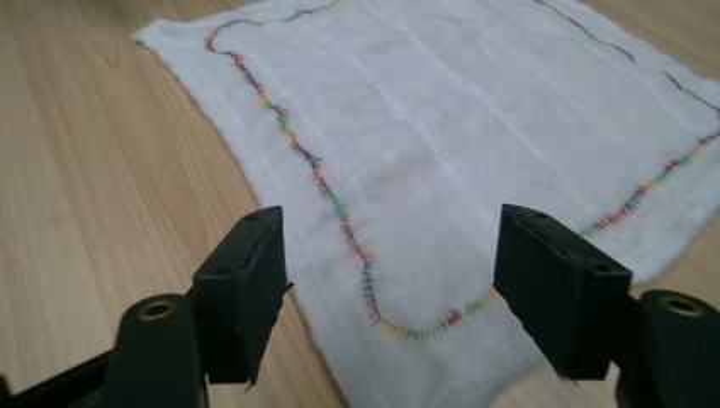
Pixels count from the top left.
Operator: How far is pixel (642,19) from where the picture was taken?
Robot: Around 10.9 inches.
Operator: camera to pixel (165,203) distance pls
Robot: Around 6.4 inches.
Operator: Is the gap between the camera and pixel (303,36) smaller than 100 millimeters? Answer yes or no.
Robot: No.
